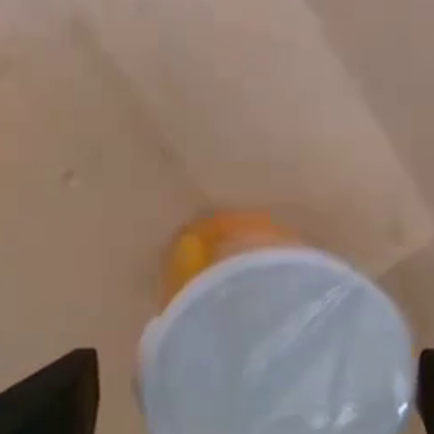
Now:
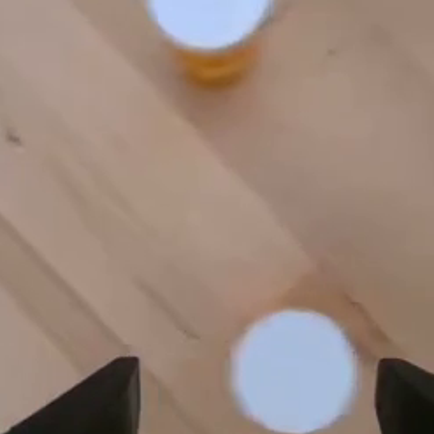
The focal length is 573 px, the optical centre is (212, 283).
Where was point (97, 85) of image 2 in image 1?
out of view
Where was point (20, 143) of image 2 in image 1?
out of view
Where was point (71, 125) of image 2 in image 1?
out of view
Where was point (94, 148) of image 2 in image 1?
out of view
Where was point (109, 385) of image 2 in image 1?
on the gripper
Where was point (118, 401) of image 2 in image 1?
on the gripper
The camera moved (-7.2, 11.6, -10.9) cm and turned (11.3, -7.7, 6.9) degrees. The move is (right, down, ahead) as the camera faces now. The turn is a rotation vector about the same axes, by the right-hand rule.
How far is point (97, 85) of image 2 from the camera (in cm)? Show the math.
In image 1: out of view, so can't triangulate
Estimated depth ≈ 26.6 cm
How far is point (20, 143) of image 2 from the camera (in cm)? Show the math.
In image 1: out of view, so can't triangulate
Estimated depth ≈ 26.9 cm
